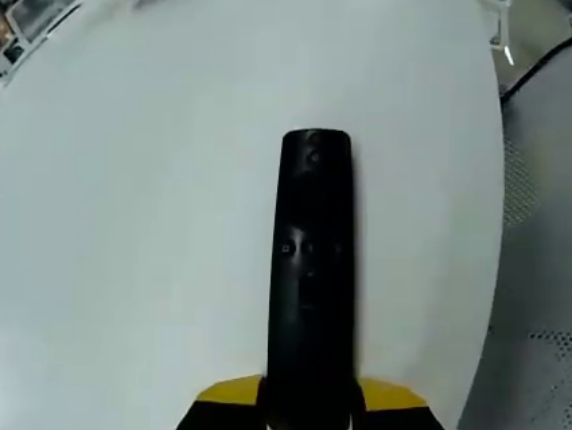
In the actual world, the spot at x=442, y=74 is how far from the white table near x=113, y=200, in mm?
about 252 mm

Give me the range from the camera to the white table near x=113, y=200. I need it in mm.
about 170 mm

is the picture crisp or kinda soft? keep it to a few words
kinda soft and a bit blurry

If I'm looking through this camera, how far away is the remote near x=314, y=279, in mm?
about 112 mm

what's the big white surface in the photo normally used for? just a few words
putting things on

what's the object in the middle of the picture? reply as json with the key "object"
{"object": "black remote"}

